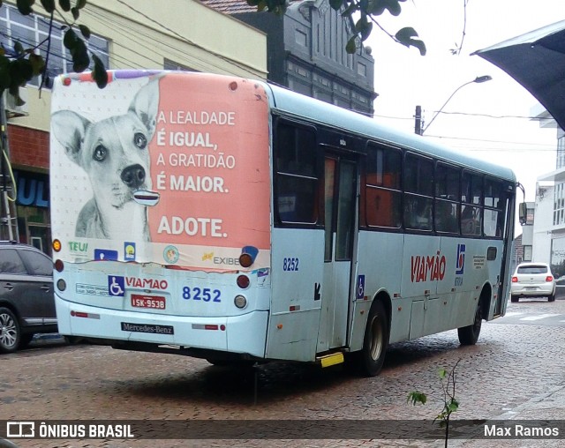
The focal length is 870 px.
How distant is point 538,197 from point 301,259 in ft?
224

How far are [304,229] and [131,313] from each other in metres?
1.96

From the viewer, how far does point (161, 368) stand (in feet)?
36.8

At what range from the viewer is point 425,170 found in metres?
12.4

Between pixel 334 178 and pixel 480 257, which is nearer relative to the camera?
pixel 334 178

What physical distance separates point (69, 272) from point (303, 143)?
278cm

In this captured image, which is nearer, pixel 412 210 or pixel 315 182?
pixel 315 182

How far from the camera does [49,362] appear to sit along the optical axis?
37.8ft

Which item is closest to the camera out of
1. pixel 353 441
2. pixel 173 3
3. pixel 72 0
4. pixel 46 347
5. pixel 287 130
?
pixel 72 0

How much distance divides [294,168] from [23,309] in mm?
6047

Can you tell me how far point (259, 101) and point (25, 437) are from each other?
3.73 meters

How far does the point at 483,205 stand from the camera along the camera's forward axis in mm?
15148

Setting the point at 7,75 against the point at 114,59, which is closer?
the point at 7,75

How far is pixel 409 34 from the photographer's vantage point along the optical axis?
4.64 meters

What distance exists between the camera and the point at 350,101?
120 ft

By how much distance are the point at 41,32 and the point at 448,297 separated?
12.3 meters

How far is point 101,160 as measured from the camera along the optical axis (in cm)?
888

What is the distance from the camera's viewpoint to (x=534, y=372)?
1195cm

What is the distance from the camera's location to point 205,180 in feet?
27.8

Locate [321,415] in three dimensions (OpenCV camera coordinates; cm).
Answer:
(39, 188, 851)

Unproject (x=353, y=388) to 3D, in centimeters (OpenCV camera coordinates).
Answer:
(84, 194, 1020)

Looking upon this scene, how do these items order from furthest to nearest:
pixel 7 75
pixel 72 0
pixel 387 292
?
pixel 387 292, pixel 72 0, pixel 7 75

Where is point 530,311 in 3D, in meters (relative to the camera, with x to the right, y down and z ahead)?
(7.82, 2.77, 27.41)
